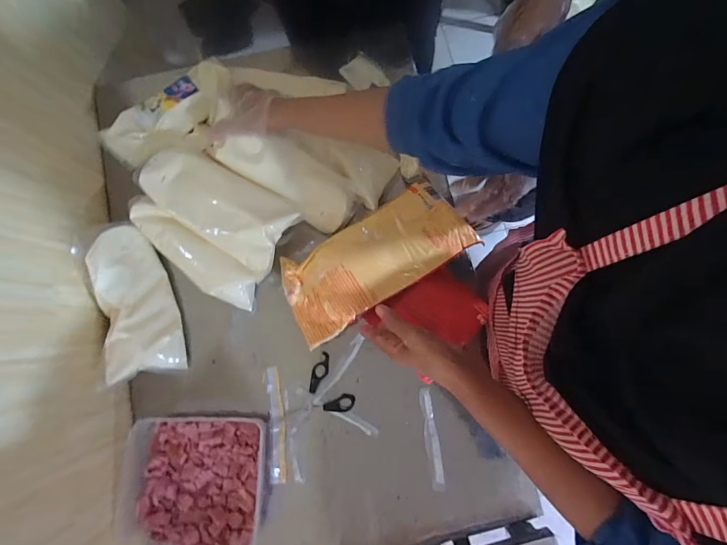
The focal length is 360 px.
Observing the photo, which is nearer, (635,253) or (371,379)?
(635,253)

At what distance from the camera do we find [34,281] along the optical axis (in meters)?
0.482

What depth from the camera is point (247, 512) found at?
1.818ft

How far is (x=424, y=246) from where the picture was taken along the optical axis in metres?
0.559

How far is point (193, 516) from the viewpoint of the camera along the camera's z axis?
56.1 cm

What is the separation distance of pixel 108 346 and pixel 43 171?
27.0 centimetres

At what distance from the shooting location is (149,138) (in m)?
0.617

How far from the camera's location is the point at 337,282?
1.801 ft

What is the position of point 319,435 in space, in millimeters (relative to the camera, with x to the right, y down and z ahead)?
(-68, 258, 585)

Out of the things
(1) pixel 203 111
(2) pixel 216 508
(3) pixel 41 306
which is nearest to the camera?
(3) pixel 41 306

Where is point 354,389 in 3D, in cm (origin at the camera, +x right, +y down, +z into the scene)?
(-1.4, 19.2, 60.4)

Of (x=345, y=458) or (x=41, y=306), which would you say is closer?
(x=41, y=306)

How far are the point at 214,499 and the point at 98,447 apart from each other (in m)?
0.180

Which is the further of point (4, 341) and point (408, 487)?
point (408, 487)

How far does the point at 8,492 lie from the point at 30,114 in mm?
494

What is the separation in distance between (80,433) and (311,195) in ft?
1.513

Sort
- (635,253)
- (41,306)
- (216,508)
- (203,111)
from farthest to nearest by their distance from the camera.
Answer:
(203,111) > (216,508) > (41,306) > (635,253)

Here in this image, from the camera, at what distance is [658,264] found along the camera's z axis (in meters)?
0.202

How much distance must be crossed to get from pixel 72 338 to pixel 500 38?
72.9cm

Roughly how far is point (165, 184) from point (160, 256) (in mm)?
126

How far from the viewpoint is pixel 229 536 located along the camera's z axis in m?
0.554

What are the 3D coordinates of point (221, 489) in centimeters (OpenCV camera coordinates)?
(-21.6, 33.1, 57.0)

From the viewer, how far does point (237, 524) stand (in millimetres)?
554
